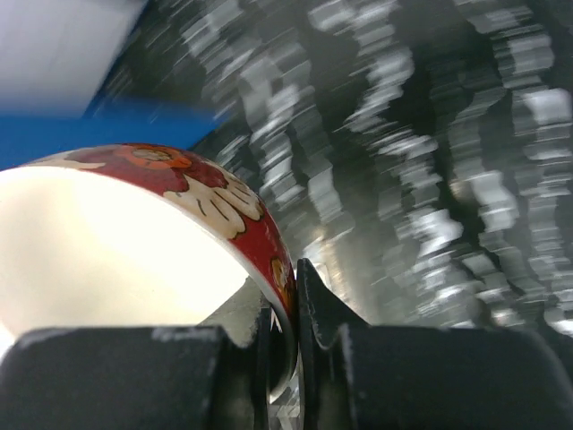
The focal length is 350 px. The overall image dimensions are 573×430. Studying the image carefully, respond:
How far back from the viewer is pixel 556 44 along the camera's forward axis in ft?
0.86

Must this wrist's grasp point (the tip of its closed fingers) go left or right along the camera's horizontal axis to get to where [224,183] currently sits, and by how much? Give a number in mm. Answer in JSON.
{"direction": "left", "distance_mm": 19}

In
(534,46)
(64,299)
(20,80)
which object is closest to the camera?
(64,299)

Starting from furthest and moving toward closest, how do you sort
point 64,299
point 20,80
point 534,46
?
point 20,80 → point 534,46 → point 64,299

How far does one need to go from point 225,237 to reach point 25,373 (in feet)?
0.19

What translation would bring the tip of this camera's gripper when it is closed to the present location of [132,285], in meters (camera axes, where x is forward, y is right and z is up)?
(0.006, -0.069, -0.010)

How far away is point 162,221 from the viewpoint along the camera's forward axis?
142mm

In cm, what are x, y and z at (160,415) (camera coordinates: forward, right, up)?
(3.1, -1.2, -1.8)

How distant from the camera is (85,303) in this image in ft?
0.48

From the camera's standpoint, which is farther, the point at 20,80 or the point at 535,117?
the point at 20,80

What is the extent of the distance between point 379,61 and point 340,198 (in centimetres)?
13.1

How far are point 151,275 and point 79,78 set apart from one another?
365 millimetres

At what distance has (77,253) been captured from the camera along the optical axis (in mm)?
140

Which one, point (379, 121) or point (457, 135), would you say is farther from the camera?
point (379, 121)

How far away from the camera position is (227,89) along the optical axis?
37.5cm

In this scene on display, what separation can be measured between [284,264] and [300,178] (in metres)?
0.26

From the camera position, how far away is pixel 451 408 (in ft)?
0.10

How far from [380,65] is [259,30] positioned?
0.13m

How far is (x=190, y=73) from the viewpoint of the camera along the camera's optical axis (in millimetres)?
389

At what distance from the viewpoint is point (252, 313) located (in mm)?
86

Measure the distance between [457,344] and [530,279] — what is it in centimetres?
33.5

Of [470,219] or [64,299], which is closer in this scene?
[64,299]

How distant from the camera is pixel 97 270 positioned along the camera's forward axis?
0.482ft

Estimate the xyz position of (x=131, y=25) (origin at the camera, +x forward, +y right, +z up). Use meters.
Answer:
(0.395, -0.181, 0.220)

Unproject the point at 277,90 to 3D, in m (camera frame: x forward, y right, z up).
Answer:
(0.355, -0.013, 0.130)

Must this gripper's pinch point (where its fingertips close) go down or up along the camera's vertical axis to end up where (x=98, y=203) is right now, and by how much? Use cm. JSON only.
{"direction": "up", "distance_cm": 2.5}

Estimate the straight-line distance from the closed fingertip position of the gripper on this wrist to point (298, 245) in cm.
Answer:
23.3
